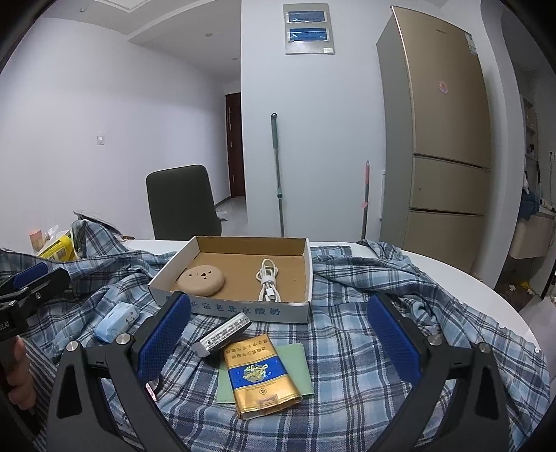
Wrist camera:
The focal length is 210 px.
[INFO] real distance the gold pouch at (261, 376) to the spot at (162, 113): 2806 millimetres.
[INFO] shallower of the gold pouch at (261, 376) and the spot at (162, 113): The gold pouch at (261, 376).
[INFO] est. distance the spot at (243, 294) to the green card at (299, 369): 165 millimetres.
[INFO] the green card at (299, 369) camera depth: 188 millimetres.
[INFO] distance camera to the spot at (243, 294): 328 millimetres.
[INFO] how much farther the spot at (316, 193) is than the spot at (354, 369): 1208 millimetres.
